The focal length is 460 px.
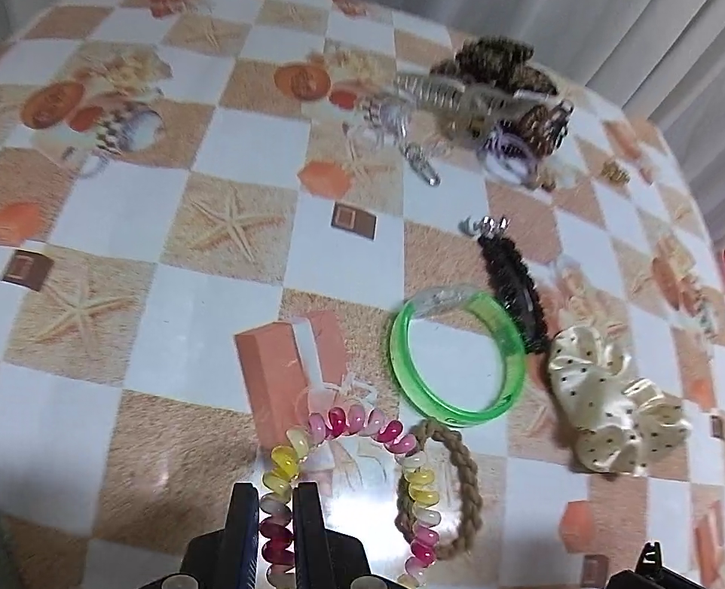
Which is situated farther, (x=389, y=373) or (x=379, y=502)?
(x=389, y=373)

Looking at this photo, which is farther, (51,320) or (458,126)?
(458,126)

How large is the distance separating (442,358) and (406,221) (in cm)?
8.7

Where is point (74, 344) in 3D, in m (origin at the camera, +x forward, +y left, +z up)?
(0.179, 0.128, -0.019)

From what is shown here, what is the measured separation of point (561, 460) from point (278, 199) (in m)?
0.216

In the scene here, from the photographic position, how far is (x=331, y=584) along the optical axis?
0.072 metres

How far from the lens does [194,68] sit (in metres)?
0.297

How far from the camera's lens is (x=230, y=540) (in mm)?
84

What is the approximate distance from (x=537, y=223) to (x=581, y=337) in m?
0.094

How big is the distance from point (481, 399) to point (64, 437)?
20.3 cm

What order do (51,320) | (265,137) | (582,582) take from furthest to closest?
(265,137)
(582,582)
(51,320)

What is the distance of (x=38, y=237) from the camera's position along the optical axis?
0.196 metres

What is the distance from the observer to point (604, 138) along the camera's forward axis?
45.3 centimetres

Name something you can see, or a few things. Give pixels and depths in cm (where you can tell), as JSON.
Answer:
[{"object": "pink-and-yellow spiral band", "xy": [351, 504]}, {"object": "table", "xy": [136, 180], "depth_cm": 23.3}]

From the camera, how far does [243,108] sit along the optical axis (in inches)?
11.28

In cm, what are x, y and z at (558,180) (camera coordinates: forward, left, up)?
(36.8, -17.0, 10.2)

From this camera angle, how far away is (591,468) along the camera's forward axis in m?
0.233

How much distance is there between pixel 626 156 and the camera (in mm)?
453
